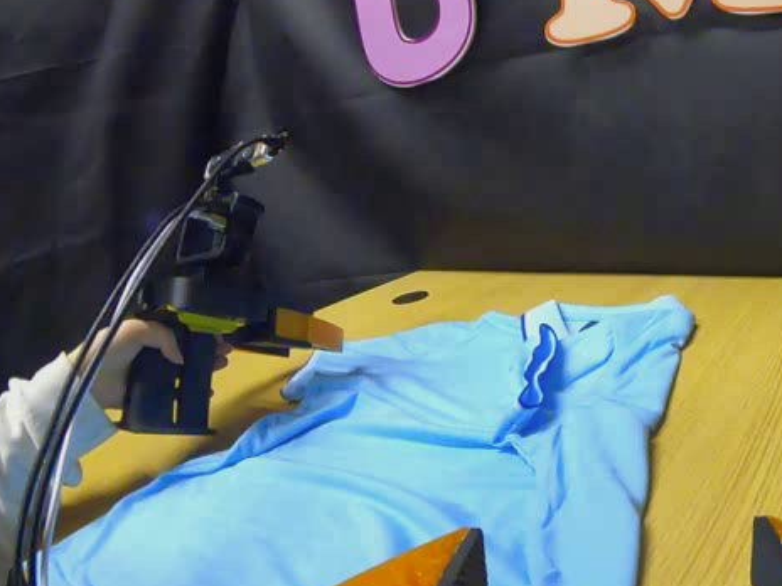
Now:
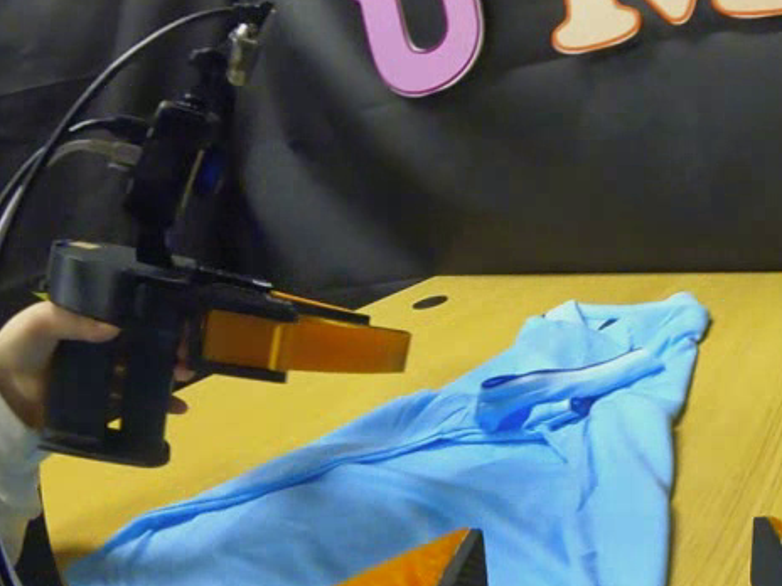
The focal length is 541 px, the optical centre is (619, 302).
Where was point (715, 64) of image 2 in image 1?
[711, 61]
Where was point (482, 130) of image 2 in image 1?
[471, 123]
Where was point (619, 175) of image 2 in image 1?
[607, 173]
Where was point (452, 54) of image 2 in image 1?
[443, 45]
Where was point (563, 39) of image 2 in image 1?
[556, 31]
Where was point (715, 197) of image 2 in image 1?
[705, 198]
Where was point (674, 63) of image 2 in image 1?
[670, 58]
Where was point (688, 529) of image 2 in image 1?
[661, 546]
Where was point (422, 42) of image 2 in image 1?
[413, 32]
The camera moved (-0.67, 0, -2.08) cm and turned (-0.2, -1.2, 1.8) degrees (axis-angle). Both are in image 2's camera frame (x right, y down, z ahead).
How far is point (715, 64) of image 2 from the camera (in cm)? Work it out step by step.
In image 1: (711, 61)
Lens distortion: too large to triangulate
Estimated depth: about 57.6 cm
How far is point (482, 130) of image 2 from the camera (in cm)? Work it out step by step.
In image 1: (471, 123)
Lens distortion: too large to triangulate
Estimated depth: about 73.6 cm
